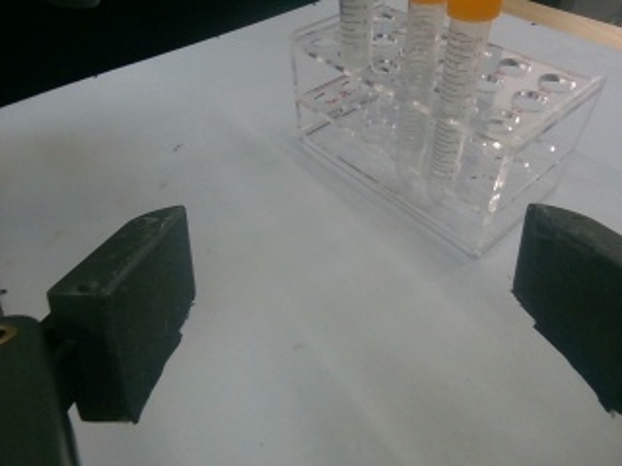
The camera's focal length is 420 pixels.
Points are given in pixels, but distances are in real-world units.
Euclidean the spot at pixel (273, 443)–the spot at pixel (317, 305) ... 2.6in
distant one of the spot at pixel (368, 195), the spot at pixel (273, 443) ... the spot at pixel (368, 195)
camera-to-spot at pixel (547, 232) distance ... 3.4in
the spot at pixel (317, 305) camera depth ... 8.3in
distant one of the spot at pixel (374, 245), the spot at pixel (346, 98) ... the spot at pixel (346, 98)
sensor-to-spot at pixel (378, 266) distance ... 8.8in
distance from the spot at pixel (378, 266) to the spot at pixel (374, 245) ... 0.6in
